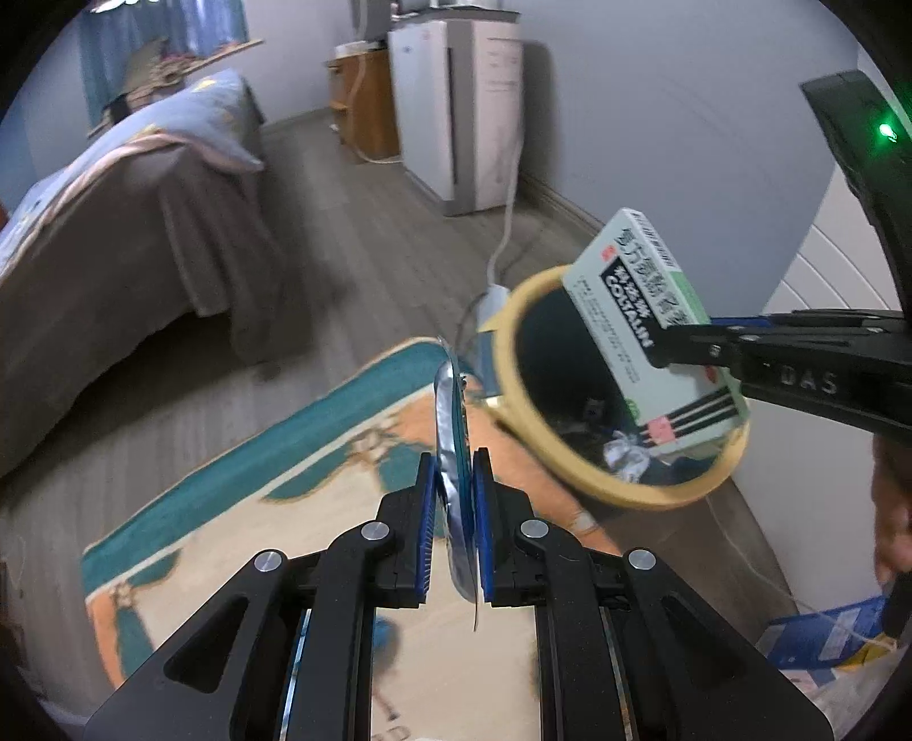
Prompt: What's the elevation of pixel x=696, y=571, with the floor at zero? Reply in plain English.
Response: Pixel x=696, y=571 is 0.0 in above the floor.

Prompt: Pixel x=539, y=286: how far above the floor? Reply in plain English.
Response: Relative to the floor, the height of pixel x=539, y=286 is 10.6 in.

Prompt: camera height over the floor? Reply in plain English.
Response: The camera is 19.2 in above the floor.

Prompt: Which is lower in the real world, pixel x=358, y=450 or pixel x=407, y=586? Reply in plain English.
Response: The one that's lower is pixel x=358, y=450.

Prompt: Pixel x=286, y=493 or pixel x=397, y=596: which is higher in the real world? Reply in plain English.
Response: The one that's higher is pixel x=397, y=596.

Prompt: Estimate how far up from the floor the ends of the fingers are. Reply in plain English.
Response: The fingertips are 14.2 in off the floor.

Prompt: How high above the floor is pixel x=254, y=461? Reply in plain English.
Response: Pixel x=254, y=461 is 9.6 in above the floor.

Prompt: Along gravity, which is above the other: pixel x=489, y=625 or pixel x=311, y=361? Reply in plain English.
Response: Of pixel x=489, y=625 and pixel x=311, y=361, pixel x=489, y=625 is higher.

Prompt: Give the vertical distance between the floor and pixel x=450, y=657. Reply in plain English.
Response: Pixel x=450, y=657 is 9.2 in above the floor.

